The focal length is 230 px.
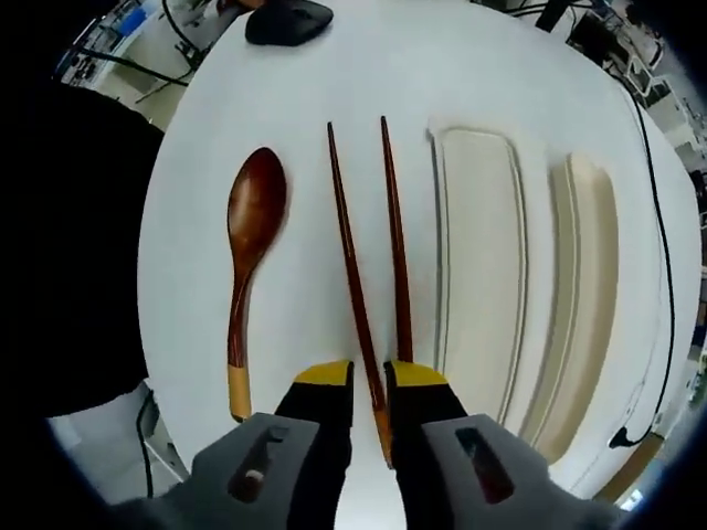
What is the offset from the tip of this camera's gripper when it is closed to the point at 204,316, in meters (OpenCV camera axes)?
(-0.123, -0.015, 0.003)

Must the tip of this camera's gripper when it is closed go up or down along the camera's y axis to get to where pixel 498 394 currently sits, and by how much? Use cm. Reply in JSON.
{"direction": "down", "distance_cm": 3.3}

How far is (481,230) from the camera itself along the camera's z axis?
4.67 inches

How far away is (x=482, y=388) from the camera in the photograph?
115mm

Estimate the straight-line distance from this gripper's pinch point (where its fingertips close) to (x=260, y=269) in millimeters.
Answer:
88

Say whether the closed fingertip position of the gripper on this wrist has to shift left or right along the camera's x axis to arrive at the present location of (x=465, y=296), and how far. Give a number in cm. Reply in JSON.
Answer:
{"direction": "right", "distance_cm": 4.3}

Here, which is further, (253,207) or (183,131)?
(183,131)

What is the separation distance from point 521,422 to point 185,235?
0.28 metres

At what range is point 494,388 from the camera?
0.376 feet

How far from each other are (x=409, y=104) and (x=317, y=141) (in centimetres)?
6.3

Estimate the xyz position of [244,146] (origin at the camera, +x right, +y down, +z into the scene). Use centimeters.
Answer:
(-8.3, -7.7, 13.2)

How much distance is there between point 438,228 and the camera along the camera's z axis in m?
0.12

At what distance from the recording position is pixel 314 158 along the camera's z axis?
0.419ft

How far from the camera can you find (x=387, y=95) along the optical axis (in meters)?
0.13

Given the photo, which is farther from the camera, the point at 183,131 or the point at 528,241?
the point at 183,131

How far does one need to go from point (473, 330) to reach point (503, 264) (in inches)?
1.62

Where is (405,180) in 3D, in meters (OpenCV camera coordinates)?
(0.022, -0.043, 0.123)

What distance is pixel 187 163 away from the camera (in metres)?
0.14

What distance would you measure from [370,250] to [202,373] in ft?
0.52

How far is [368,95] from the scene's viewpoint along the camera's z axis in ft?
0.42

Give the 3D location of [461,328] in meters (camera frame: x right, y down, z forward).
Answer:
(0.053, 0.039, 0.118)

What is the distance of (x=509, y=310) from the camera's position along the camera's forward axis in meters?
0.12

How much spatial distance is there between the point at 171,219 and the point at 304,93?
13.9cm

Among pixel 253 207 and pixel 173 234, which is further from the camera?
pixel 173 234

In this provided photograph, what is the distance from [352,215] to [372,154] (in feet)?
0.13
